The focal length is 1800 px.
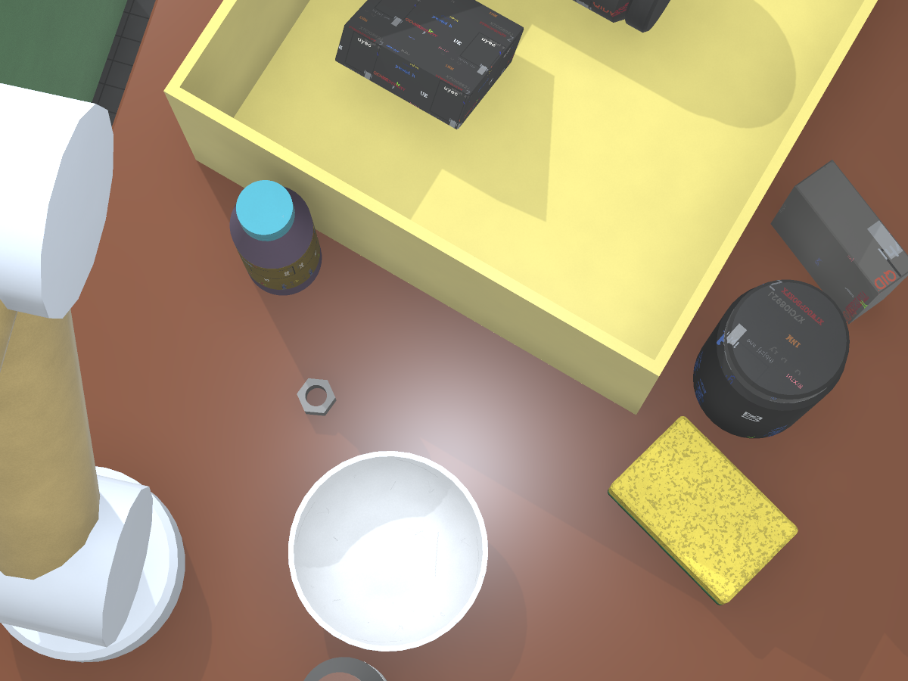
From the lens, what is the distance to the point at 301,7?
1076 millimetres

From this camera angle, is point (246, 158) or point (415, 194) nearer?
point (246, 158)

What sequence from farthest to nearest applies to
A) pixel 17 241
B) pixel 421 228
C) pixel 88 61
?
pixel 88 61 > pixel 421 228 > pixel 17 241

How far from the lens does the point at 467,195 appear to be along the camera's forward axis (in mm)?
1058

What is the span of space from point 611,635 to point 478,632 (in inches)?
2.93

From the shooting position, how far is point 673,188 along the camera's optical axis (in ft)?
3.474

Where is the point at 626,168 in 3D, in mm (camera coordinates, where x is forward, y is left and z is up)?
(1061, -102, 102)

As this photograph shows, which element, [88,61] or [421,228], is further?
[88,61]

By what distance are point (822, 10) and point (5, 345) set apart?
0.606 m

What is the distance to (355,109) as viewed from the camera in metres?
1.069

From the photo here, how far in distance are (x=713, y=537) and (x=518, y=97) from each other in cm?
28.5

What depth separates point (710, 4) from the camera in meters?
1.082

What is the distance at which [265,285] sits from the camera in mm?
1032

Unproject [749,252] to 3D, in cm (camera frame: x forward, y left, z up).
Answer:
(105.4, -17.3, 5.2)

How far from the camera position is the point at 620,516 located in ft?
3.354

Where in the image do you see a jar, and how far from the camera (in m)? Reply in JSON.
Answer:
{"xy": [771, 359], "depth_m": 0.917}

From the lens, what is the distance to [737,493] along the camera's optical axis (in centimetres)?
100.0

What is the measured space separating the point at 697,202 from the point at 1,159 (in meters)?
0.527

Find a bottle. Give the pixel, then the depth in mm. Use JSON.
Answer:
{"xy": [275, 237], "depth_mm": 955}
